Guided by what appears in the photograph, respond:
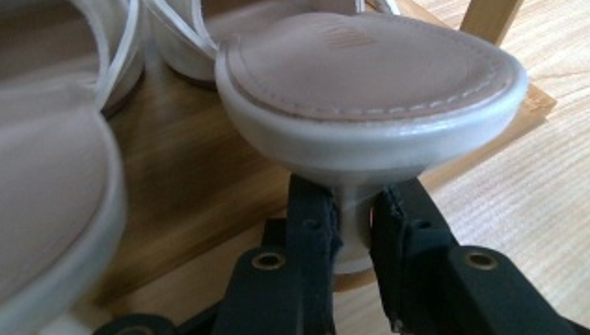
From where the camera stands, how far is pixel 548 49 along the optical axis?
0.216 meters

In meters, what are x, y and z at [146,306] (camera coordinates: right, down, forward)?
(-0.046, 0.043, 0.124)

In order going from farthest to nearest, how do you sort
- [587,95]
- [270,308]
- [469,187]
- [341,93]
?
[587,95] > [469,187] > [341,93] > [270,308]

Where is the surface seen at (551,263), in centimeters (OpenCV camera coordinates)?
(9.2, 3.4, 14.1)

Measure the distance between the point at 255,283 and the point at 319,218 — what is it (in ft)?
0.076

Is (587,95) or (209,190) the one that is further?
(587,95)

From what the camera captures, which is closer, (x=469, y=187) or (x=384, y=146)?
(x=384, y=146)

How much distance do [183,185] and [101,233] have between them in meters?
0.095

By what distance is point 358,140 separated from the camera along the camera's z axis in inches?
2.88

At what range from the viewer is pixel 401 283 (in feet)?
0.255

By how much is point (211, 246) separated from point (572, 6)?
257 mm

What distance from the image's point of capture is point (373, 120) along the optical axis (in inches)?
2.93

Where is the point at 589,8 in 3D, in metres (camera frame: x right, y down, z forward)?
(0.180, -0.098, 0.242)

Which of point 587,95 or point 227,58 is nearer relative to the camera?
point 227,58

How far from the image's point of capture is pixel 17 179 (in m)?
0.069

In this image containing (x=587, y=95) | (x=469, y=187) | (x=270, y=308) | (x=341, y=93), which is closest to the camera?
(x=270, y=308)

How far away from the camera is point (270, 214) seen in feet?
0.480

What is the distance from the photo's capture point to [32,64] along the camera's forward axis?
0.183m

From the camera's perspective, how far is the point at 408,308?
0.256 feet

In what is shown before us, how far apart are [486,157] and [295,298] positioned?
0.137 metres

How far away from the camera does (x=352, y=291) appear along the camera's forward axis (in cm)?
12.8

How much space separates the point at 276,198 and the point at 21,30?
153mm

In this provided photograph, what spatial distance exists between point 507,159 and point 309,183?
0.378 feet
